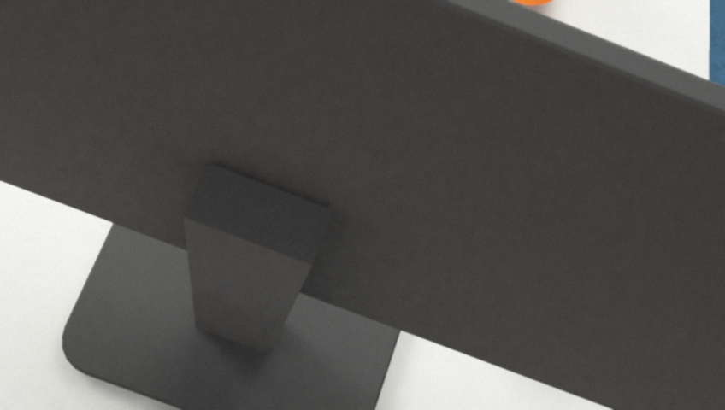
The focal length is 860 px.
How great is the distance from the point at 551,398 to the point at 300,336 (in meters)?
0.191

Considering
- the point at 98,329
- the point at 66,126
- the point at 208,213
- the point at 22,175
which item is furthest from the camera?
the point at 98,329

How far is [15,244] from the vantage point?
1.975ft

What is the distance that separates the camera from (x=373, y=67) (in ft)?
0.779

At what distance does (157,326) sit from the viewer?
59.1 centimetres

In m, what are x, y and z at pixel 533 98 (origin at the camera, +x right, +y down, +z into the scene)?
(0.045, -0.028, 0.224)

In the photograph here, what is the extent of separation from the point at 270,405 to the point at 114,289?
0.443 feet

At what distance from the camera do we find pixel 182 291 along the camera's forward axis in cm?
60.1

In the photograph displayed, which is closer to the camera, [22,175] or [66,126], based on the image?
[66,126]

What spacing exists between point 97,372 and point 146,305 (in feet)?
0.181

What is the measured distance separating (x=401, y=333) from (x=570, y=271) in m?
0.309

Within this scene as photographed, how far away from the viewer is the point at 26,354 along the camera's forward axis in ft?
1.907

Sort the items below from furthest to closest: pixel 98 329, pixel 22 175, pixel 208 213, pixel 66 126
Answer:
pixel 98 329
pixel 22 175
pixel 66 126
pixel 208 213

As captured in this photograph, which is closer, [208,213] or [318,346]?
[208,213]

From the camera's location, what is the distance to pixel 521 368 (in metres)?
0.506

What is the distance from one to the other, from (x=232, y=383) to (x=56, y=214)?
176 mm

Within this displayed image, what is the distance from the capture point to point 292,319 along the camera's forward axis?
0.608m

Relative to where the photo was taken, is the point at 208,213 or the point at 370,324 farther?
the point at 370,324

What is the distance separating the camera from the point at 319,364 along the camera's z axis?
0.602m

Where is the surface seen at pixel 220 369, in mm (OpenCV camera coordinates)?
(-98, 113, 590)

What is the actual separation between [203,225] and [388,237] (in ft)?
0.258

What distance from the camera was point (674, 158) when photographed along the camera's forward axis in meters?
0.229

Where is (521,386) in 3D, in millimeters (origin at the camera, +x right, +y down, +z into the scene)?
(117, 134, 631)
